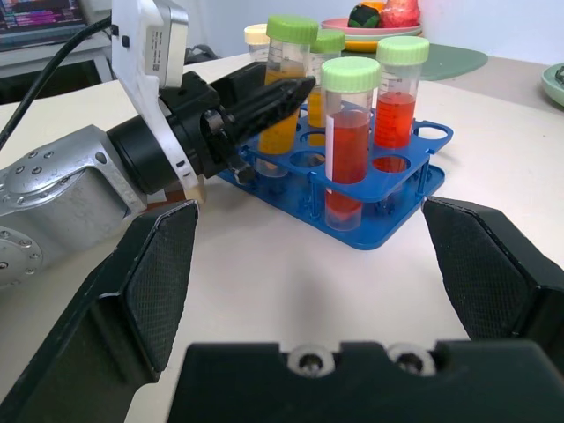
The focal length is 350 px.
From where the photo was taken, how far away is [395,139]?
0.256m

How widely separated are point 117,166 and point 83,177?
1.9cm

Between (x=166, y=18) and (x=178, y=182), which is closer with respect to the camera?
(x=166, y=18)

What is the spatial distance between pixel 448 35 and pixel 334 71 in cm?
57.4

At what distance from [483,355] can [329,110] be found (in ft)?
0.551

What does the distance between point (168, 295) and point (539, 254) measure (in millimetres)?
76

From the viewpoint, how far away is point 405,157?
25.0 centimetres

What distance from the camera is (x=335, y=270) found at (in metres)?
0.223

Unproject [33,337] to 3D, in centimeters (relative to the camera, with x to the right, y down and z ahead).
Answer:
(-13.6, 7.1, 19.2)

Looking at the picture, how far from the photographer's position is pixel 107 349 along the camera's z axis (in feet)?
0.202

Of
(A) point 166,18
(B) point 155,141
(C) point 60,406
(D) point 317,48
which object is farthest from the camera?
(D) point 317,48

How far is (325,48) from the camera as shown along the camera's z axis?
0.836ft

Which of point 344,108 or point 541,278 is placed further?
point 344,108

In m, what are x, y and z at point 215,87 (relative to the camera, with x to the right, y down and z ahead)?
(-0.046, -0.090, 0.256)

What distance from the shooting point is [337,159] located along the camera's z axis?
21.7cm

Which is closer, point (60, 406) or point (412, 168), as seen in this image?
point (60, 406)

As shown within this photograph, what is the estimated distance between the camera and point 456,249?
0.278ft

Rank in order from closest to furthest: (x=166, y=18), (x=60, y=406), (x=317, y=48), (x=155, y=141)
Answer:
(x=60, y=406) < (x=166, y=18) < (x=155, y=141) < (x=317, y=48)

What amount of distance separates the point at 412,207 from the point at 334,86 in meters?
0.120

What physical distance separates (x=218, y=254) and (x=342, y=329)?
9.9 centimetres

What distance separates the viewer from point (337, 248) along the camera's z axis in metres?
0.240

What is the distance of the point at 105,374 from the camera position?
6.1cm

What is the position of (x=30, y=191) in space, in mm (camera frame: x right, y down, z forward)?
(-124, -9, 173)
